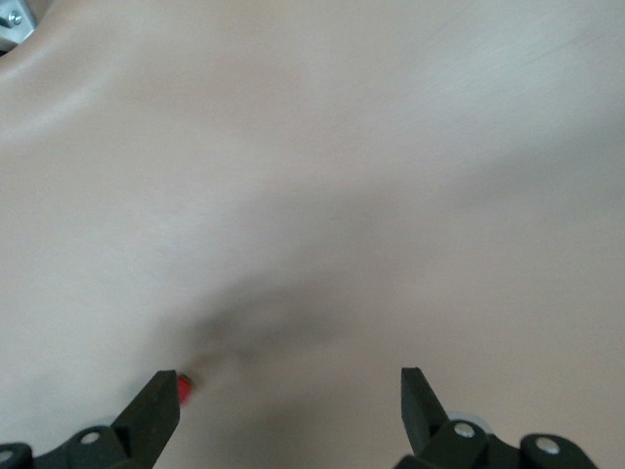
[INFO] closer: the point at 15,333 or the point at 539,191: the point at 539,191
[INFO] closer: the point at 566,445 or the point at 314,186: the point at 566,445
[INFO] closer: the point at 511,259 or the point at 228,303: the point at 511,259
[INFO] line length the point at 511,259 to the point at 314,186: 18.6 centimeters
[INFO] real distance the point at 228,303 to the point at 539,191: 30.7 centimeters
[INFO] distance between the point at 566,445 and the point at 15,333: 54.5 centimeters
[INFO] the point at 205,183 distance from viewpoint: 36.3 centimeters
